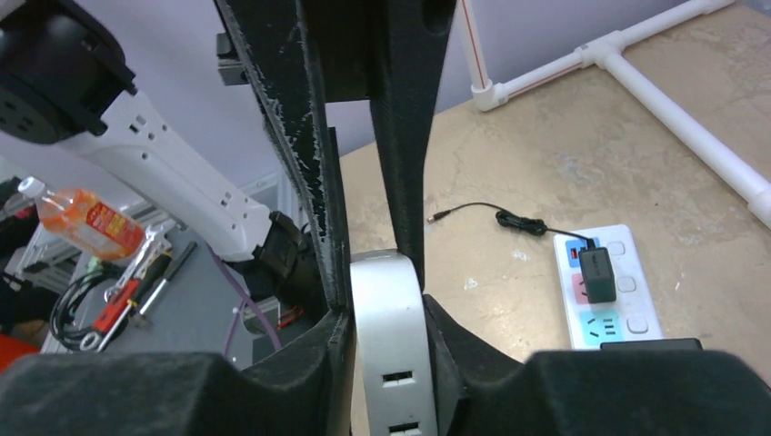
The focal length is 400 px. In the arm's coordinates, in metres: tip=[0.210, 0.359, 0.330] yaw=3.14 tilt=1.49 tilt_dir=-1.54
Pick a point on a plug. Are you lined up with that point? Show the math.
Plug: at (593, 256)
Spot straight below the gripper: (387, 293)
Offset right in the image ≈ 0.115 m
Offset up in the image ≈ 0.131 m
Image right, in the arm's axes = (cos(yaw), sin(yaw)) = (cos(3.14), sin(3.14)) = (-1.000, 0.002)
Image up, in the arm's axes = (-sin(yaw), cos(yaw)) = (-0.002, -1.000)
Move = offset right × image right + offset up × image up = 0.115 × (-1.000, 0.002) + 0.131 × (-0.002, -1.000) = (-0.115, -0.131) m
Target = tip + move = (0.210, 0.359) + (-0.115, -0.131) = (0.095, 0.228) m
Length of the move = √((-0.115)² + (-0.131)²) = 0.174 m
Lined up (within 0.02 m)? 0.174 ≥ 0.02, so no
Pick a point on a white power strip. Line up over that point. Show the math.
White power strip: at (619, 322)
Spot straight below the gripper: (387, 293)
Offset right in the image ≈ 0.125 m
Offset up in the image ≈ 0.084 m (measured parallel to the ground, though from here the point appears below the landing spot)
Image right, in the arm's axes = (cos(yaw), sin(yaw)) = (cos(3.14), sin(3.14)) = (-1.000, 0.002)
Image up, in the arm's axes = (-sin(yaw), cos(yaw)) = (-0.002, -1.000)
Move = offset right × image right + offset up × image up = 0.125 × (-1.000, 0.002) + 0.084 × (-0.002, -1.000) = (-0.125, -0.084) m
Target = tip + move = (0.210, 0.359) + (-0.125, -0.084) = (0.085, 0.275) m
Length of the move = √((-0.125)² + (-0.084)²) = 0.151 m
Lined up to begin with (within 0.02 m)? 0.151 ≥ 0.02, so no
